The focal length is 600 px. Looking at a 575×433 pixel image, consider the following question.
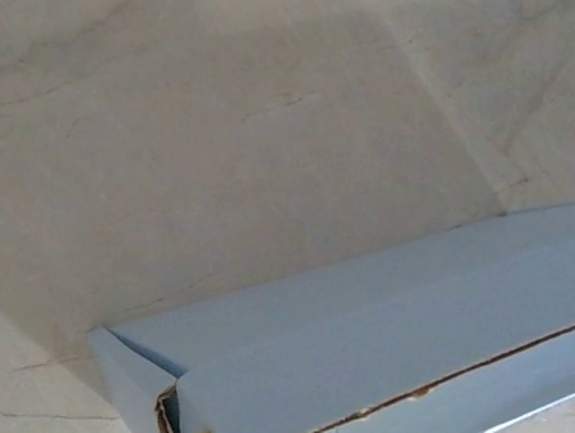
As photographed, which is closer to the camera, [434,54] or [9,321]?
[9,321]

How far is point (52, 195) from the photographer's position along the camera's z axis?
0.22 m

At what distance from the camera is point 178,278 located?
235 mm

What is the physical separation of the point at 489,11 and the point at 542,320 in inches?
9.17

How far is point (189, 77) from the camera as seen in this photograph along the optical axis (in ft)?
0.81

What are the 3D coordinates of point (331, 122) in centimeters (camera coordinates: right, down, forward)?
(1.9, -4.1, 27.0)

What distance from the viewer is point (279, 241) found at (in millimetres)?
254

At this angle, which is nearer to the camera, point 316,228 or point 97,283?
point 97,283

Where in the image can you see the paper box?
(428,324)

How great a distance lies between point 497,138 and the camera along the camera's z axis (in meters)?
0.31

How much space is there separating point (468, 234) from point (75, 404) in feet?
0.56

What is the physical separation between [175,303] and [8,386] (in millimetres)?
69

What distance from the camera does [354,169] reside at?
27.2 centimetres

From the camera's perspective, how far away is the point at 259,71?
0.850 feet

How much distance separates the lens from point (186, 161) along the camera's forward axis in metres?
0.24

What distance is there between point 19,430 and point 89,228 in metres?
0.08

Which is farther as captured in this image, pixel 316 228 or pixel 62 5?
pixel 316 228

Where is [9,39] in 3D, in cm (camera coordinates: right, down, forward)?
(-10.4, -6.7, 21.9)
